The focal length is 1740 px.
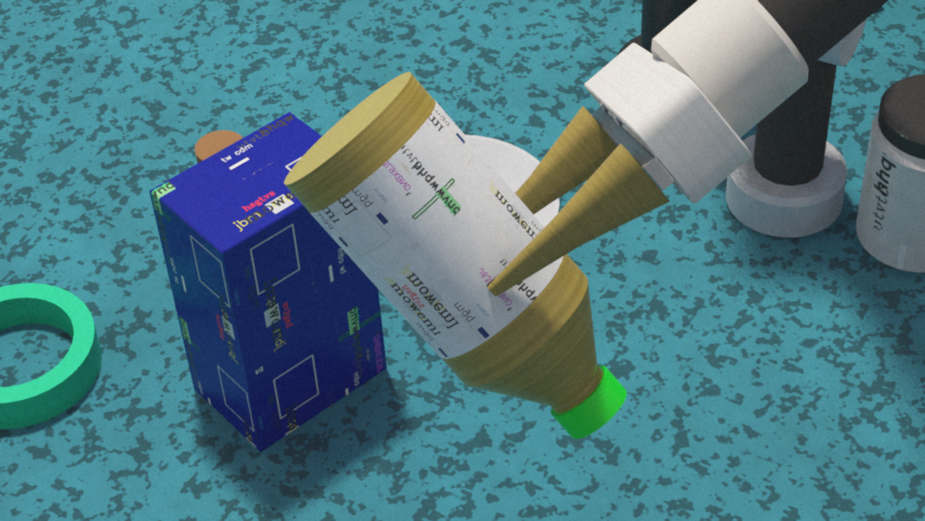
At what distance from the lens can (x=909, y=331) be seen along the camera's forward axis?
1.090 meters

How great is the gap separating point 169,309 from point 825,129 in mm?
439

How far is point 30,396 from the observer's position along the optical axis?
1.050 m

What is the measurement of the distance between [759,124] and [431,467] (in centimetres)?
31.2

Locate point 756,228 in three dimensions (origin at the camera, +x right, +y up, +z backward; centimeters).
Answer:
(19.5, 2.1, -115.2)

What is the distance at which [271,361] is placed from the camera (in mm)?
1003

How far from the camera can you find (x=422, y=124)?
669 millimetres

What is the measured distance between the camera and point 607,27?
132.5 centimetres

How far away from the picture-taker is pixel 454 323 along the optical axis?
682 mm

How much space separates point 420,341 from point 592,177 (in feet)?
1.500

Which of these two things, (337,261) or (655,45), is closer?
(655,45)

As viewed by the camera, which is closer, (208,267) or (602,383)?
(602,383)

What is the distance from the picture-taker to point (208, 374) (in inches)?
41.11

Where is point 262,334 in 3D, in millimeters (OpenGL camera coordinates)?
(-113, -42, -984)

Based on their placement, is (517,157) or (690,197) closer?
(690,197)

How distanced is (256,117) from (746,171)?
0.360 meters

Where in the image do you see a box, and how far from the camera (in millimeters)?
(264,288), 965 millimeters

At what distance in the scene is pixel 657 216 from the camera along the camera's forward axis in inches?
46.22
